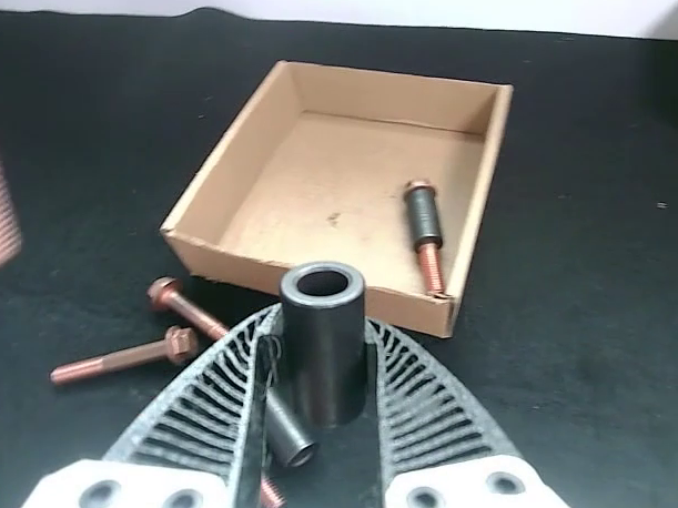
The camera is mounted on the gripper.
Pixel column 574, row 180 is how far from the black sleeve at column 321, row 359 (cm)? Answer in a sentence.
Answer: I get 24.9 centimeters.
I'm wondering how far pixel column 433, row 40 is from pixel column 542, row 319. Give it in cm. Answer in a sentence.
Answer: The distance is about 24.9 centimeters.
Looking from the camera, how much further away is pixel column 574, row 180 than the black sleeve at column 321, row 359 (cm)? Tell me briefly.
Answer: 19.1 centimeters farther.
